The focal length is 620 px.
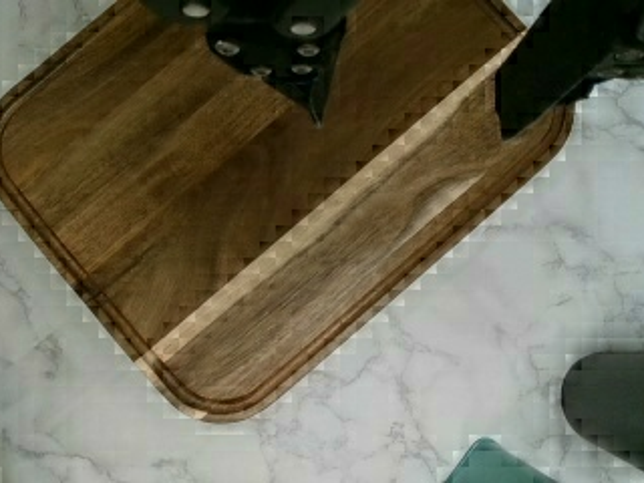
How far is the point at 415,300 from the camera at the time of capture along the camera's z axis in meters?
0.480

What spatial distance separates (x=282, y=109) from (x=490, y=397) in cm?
26.8

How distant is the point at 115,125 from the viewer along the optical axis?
0.467 meters

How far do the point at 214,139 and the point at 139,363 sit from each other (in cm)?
17.5

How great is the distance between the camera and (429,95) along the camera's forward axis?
1.560 feet

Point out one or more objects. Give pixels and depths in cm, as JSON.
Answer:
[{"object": "cutting board", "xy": [260, 220], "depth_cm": 46.4}]

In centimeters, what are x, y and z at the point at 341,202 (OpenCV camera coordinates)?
(1.4, -3.0, 46.8)

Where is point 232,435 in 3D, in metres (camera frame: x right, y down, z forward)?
(-0.067, 0.146, 0.465)

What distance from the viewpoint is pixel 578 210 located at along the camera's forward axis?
19.43 inches

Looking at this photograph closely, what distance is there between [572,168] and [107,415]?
0.405 metres

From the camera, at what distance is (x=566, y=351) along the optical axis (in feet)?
1.584

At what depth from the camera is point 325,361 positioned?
1.551ft

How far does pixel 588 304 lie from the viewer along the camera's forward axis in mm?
487

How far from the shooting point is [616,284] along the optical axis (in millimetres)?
490

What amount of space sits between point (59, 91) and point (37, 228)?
10.8 centimetres
